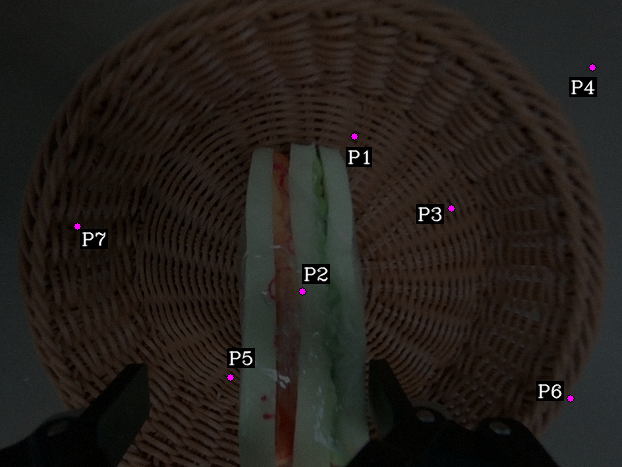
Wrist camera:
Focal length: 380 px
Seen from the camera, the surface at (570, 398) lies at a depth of two hundred fifty-six millimetres.
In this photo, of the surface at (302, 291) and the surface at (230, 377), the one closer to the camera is the surface at (302, 291).
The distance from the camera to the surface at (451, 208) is two hundred fifteen millimetres.
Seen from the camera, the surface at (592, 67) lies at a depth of two hundred fourteen millimetres.
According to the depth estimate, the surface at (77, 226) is two hundred one millimetres from the camera.
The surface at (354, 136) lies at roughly two hundred nine millimetres from the camera.
